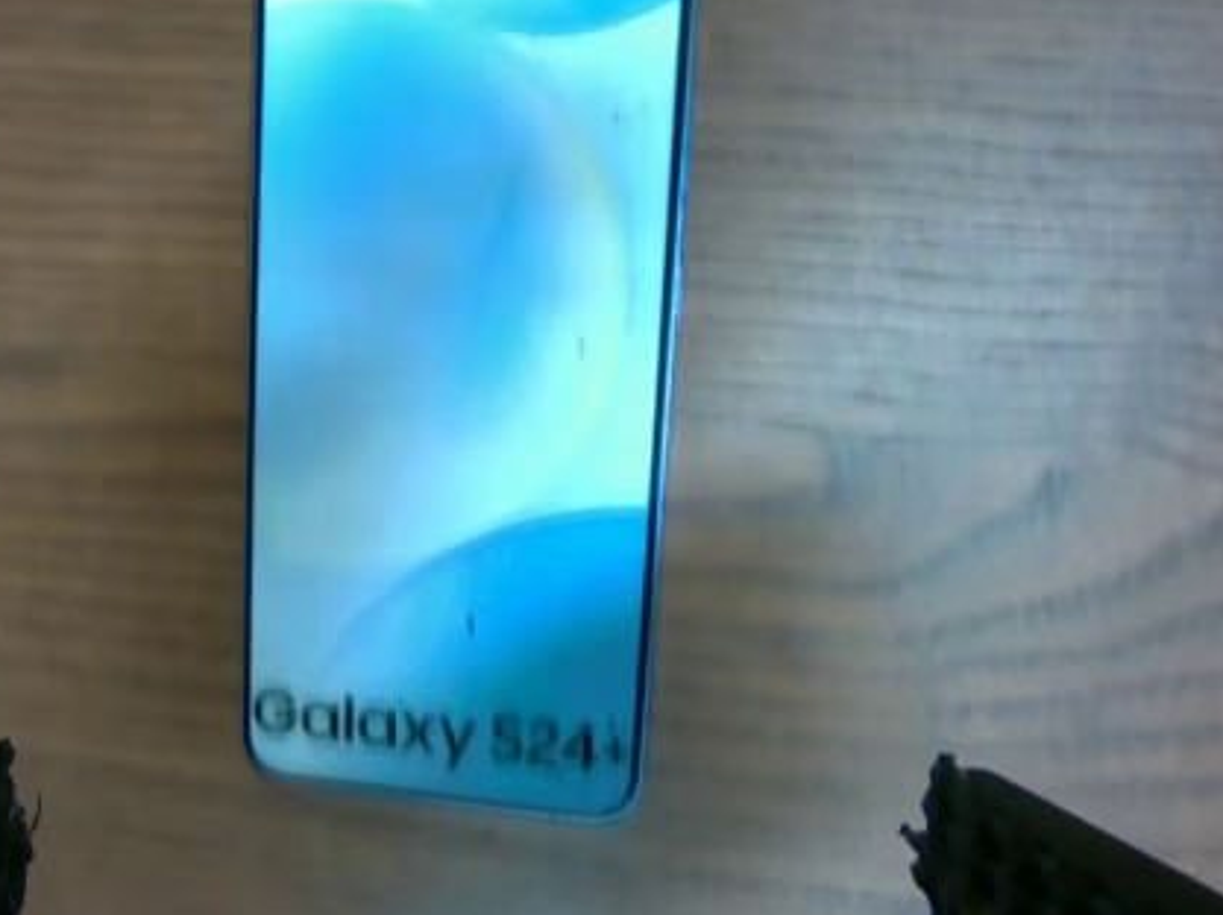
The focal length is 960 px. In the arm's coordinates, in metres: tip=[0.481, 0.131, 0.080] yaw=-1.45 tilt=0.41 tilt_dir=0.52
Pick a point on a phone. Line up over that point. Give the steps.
Phone: at (473, 60)
Going straight down, the gripper lands at: (544, 623)
Error right in the image ~ -0.014 m
Error up in the image ~ 0.097 m
Image right, in the arm's axes = (cos(yaw), sin(yaw)) = (cos(-1.45), sin(-1.45)) = (0.121, -0.993)
Image up, in the arm's axes = (-sin(yaw), cos(yaw)) = (0.993, 0.121)
Move = error right * image right + error up * image up = -0.014 * (0.121, -0.993) + 0.097 * (0.993, 0.121) = (0.095, 0.026) m
Goal = tip + move = (0.481, 0.131) + (0.095, 0.026) = (0.576, 0.157) m
Length of the move = sqrt(0.095**2 + 0.026**2) = 0.098 m
Already lined up (within 0.02 m)? 0.098 >= 0.02, so no
